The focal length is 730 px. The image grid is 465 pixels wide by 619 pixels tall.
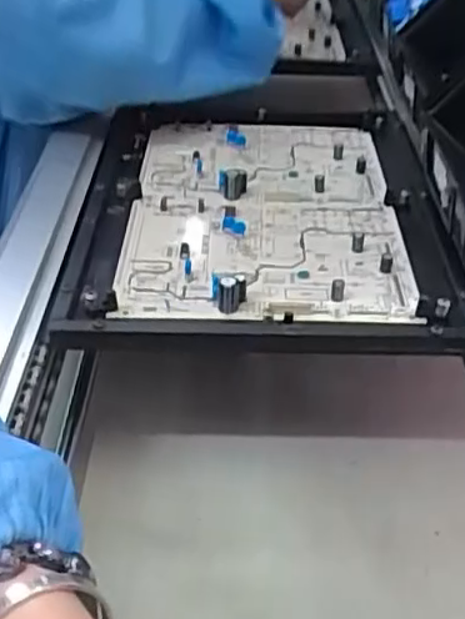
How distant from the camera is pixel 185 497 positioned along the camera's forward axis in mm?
475

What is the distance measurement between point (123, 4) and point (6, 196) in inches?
8.56

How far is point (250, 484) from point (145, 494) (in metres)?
0.069

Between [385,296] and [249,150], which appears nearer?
[385,296]

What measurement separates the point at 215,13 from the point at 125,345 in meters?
0.363

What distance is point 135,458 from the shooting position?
501 millimetres

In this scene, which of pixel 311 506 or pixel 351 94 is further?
pixel 351 94

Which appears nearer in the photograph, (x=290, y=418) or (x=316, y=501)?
(x=316, y=501)

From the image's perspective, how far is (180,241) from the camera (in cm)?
52.9

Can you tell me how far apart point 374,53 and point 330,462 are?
52.0 centimetres

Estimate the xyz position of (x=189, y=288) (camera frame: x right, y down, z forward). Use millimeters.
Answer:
(-28, -13, 482)

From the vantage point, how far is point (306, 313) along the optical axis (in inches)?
17.98

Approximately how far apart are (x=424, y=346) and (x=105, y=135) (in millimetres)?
349

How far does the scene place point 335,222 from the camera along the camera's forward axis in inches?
21.78

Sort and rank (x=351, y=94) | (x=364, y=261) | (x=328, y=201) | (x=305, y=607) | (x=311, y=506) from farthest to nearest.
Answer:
(x=351, y=94) → (x=328, y=201) → (x=364, y=261) → (x=311, y=506) → (x=305, y=607)

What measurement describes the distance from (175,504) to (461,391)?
0.244 metres

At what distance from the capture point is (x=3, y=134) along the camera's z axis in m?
0.664

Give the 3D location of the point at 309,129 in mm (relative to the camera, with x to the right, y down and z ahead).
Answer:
(73, -170, 692)

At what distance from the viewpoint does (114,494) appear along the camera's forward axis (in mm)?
477

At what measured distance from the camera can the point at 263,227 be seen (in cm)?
54.4

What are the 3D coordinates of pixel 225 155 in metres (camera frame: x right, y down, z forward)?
(-0.006, -0.132, 0.628)

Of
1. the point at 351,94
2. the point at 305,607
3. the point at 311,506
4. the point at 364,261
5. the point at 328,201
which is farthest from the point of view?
the point at 351,94

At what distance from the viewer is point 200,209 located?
1.861ft
